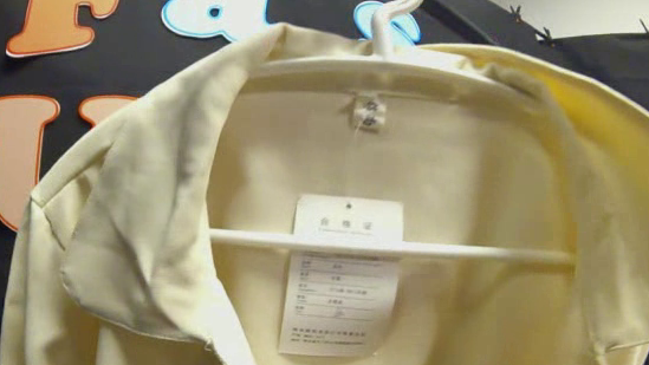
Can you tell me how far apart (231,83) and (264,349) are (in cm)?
14.3

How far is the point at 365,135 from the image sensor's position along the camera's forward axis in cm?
18.2

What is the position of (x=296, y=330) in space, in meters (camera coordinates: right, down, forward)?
(-0.011, 0.079, 0.168)

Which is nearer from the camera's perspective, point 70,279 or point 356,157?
point 70,279

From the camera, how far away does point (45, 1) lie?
1.814 feet

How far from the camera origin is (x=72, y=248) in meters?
0.135

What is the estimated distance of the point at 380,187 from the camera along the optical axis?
0.595ft

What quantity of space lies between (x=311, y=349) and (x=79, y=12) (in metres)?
0.804

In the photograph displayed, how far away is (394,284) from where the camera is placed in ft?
0.567

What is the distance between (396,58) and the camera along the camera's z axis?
0.571ft

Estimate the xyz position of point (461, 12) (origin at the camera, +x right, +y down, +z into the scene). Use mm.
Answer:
(419, -538, 914)

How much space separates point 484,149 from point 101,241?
0.617 feet

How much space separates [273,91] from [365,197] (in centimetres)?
7.2

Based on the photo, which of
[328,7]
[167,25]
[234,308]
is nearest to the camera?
[234,308]

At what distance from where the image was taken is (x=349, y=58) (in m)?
0.172

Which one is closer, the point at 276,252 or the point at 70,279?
the point at 70,279

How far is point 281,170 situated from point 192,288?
7.6cm

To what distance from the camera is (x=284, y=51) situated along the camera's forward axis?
6.93 inches

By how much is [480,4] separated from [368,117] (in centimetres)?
106.0

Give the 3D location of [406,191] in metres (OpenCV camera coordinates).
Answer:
(0.040, 0.004, 0.181)

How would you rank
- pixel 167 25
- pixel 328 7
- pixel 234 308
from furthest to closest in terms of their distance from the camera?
1. pixel 328 7
2. pixel 167 25
3. pixel 234 308

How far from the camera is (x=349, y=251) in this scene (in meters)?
0.169
